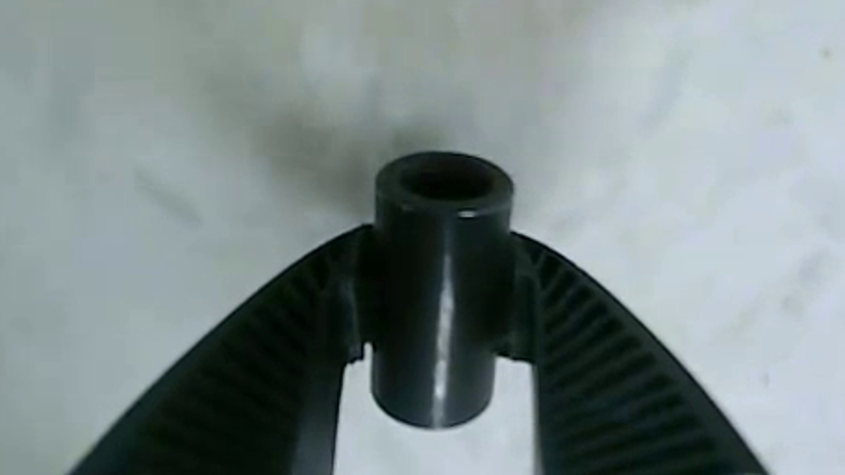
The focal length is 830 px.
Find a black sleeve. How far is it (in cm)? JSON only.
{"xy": [441, 269], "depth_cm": 11.5}
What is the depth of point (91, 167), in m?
0.13
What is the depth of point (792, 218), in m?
0.13
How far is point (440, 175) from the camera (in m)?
0.12
